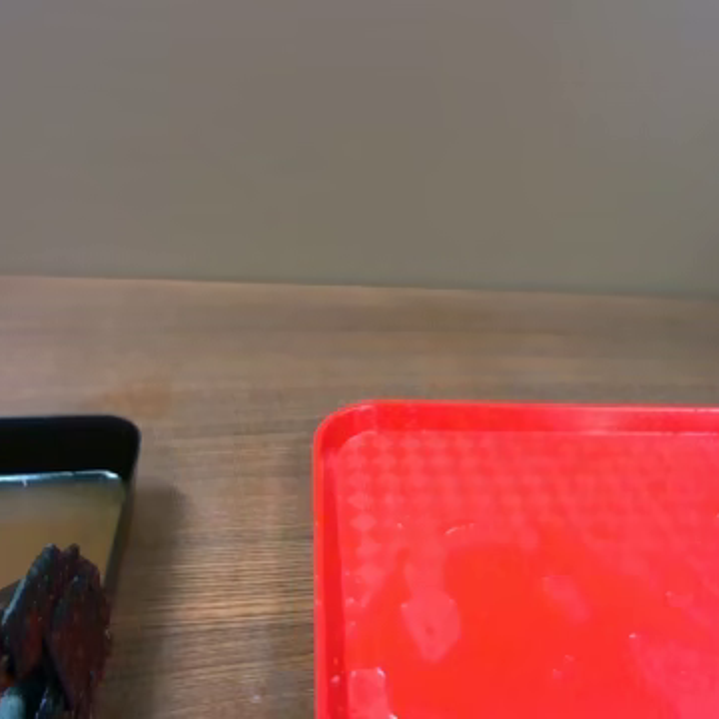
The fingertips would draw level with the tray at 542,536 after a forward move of 0.203 m.
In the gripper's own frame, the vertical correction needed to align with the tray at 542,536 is 0.167 m down.
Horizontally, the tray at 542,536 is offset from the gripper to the right.
